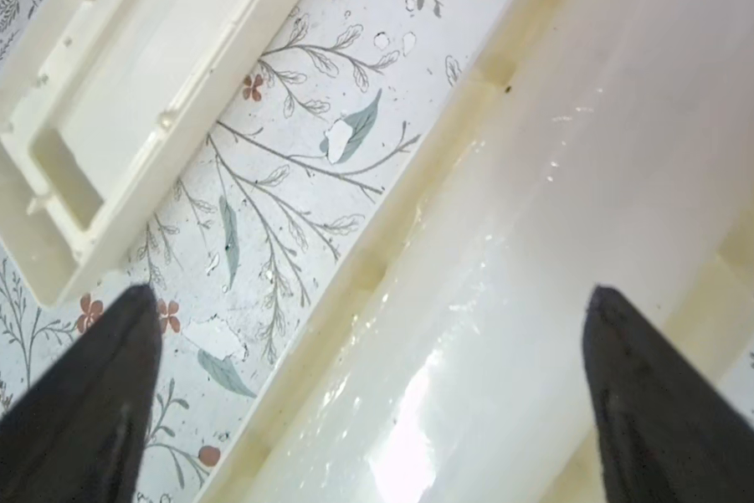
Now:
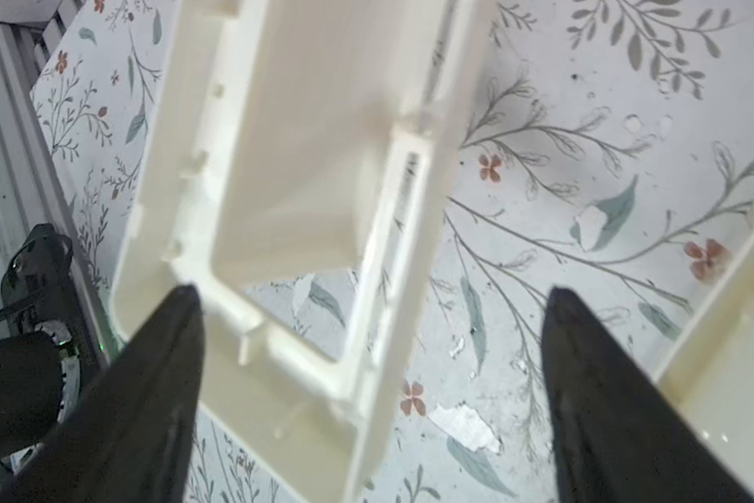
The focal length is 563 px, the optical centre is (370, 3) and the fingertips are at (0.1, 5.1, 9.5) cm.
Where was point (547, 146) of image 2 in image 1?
[305, 64]
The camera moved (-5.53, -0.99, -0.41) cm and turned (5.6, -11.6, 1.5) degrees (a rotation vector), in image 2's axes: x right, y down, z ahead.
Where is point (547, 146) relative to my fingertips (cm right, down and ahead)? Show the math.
In image 1: (305, 64)
Lens distortion: small
With the camera's turn undone = (305, 64) rotated by (-5.6, 11.6, -1.5) degrees = (422, 121)
Disparity in x = 422 - 547 = -125 px
Pixels from centre = 422 - 370 = 52 px
Depth = (focal length · move right - pixels from centre · move ahead) / disparity = (563 · (-5.53) - 52 · (-0.41)) / (-125) = (-3113.39 - (-21.32)) / (-125) = -3092.07 / (-125) = 24.7 cm
Right of the camera ≈ 7.8 cm
Down from the camera ≈ 5.8 cm
Offset = (right, down, depth) - fingertips = (7.8, 5.8, 24.7) - (0.1, 5.1, 9.5) = (7.7, 0.7, 15.2) cm
Between the fingers? no
